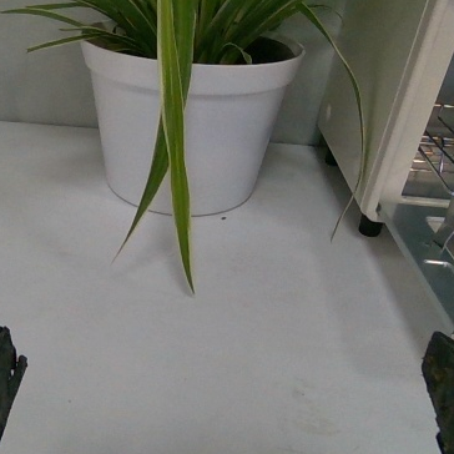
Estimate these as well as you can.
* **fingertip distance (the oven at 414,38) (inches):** 11.7
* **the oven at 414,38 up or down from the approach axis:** up
